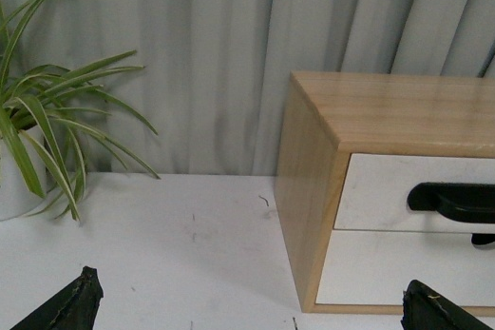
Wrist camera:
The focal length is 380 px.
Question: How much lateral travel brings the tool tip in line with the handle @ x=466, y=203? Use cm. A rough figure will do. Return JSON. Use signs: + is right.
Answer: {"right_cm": 21}

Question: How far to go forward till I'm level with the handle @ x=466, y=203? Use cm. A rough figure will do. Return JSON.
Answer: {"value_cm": 20}

